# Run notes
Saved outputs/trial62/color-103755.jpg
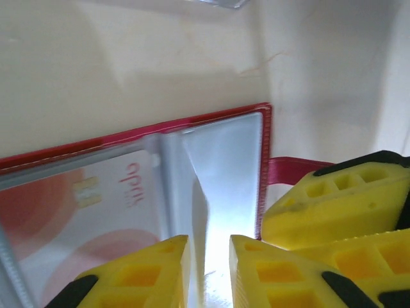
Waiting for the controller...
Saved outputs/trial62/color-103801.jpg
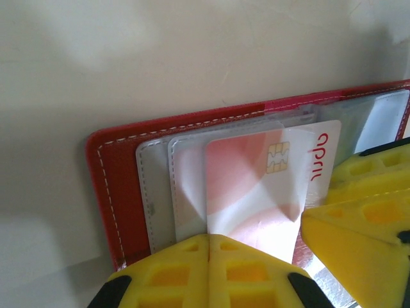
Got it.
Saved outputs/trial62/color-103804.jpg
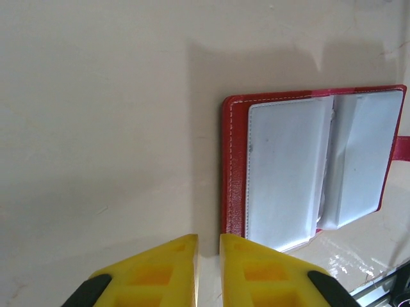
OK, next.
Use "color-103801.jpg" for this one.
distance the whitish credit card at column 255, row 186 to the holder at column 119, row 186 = 4.7 centimetres
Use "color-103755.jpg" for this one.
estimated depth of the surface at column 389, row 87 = 27.2 centimetres
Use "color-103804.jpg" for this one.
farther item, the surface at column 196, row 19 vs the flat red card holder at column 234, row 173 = The flat red card holder at column 234, row 173
